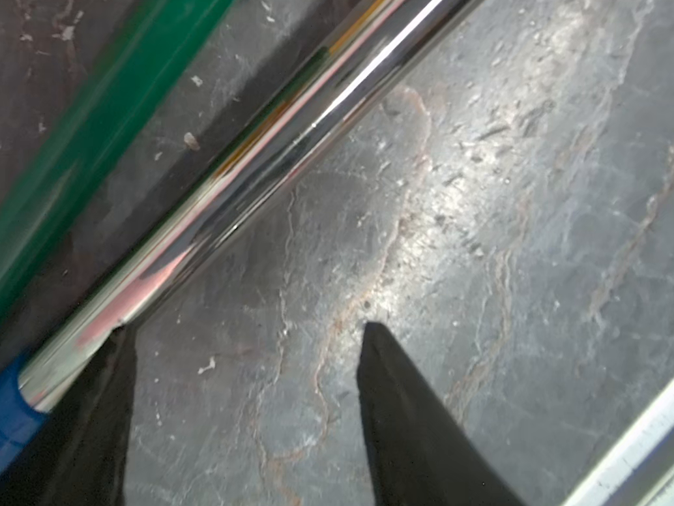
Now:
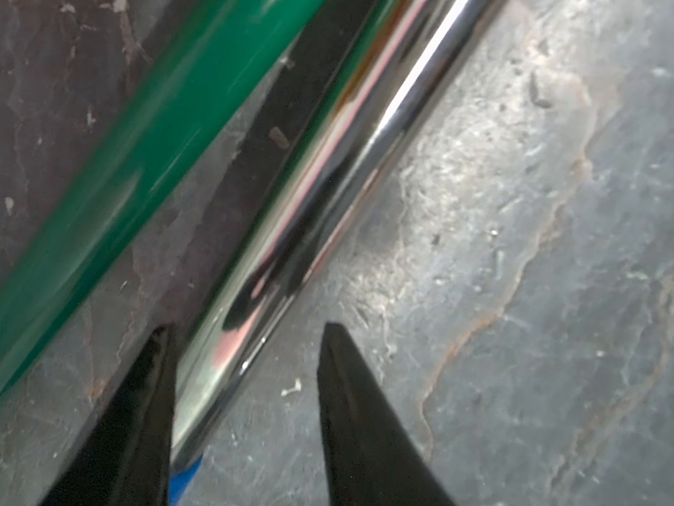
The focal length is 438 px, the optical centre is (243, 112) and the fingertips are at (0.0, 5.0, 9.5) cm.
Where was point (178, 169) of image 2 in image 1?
[101, 169]
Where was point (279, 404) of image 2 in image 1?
[197, 382]
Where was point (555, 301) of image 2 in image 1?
[415, 277]
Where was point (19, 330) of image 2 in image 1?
out of view
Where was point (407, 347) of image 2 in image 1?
[301, 323]
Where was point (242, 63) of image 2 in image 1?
[148, 75]
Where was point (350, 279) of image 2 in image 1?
[252, 263]
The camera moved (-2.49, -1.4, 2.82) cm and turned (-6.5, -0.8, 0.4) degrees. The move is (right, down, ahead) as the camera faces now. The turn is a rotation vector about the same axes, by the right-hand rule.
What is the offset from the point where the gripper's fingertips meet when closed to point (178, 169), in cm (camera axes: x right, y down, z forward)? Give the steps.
In image 1: (101, 169)
Lens distortion: small
With the camera's turn undone = (101, 169) rotated by (6.5, 0.8, -0.4) degrees = (109, 120)
Parallax in x = 109 - 178 = -69 px
Pixels from centre = 109 - 243 = -134 px
Depth = (focal length × move right - pixels from centre × move ahead) / parallax = (438 × (-2.49) - (-134) × 2.82) / (-69) = (-1090.62 - (-377.88)) / (-69) = -712.74 / (-69) = 10.3 cm
Right of the camera = (x - centre x) × depth / focal length = (178 - 243) × 10.3 / 438 = -1.5 cm
Down from the camera = (y - centre y) × depth / focal length = (169 - 112) × 10.3 / 438 = 1.3 cm
From the fingertips = (right, down, depth) - fingertips = (-1.5, 1.3, 10.3) - (0.0, 5.0, 9.5) = (-1.5, -3.7, 0.8) cm
If I closed now, would that point be between the fingertips? no
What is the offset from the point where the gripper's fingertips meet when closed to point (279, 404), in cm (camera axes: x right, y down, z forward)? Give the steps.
In image 1: (197, 382)
Lens distortion: small
With the camera's turn undone = (197, 382) rotated by (6.5, 0.8, -0.4) degrees = (207, 318)
Parallax in y = 318 - 404 = -86 px
Pixels from centre = 318 - 112 = 206 px
Depth = (focal length × move down - pixels from centre × move ahead) / parallax = (438 × (-1.4) - 206 × 2.82) / (-86) = (-613.2 - 580.92) / (-86) = -1194.12 / (-86) = 13.9 cm
Right of the camera ≈ 1.1 cm
Down from the camera ≈ 8.7 cm
From the fingertips = (right, down, depth) - fingertips = (1.1, 8.7, 13.9) - (0.0, 5.0, 9.5) = (1.1, 3.7, 4.4) cm
If I closed now, would that point be between the fingertips? no
